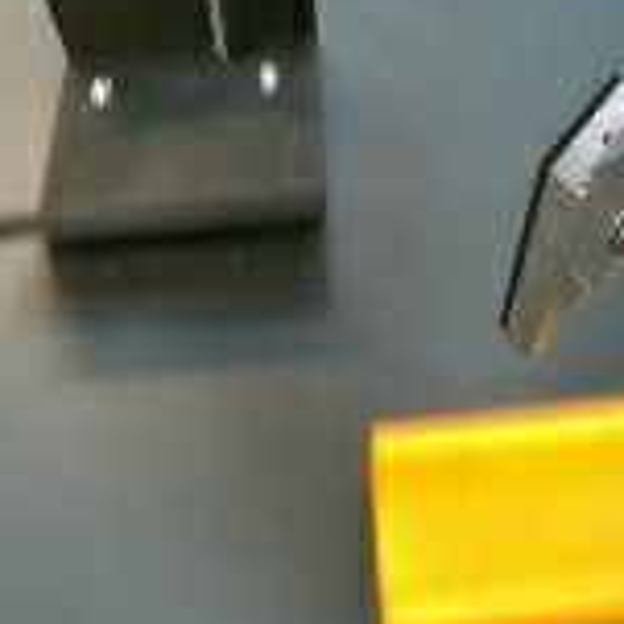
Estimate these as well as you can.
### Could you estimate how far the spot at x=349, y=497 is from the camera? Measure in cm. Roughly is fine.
~22 cm.

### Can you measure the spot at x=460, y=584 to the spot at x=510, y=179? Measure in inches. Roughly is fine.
~5 in.

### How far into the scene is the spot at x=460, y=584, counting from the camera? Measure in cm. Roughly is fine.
~19 cm.

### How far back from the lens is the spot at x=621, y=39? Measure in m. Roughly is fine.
~0.30 m.

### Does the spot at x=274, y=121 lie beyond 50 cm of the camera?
No.

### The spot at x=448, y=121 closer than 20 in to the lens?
Yes.

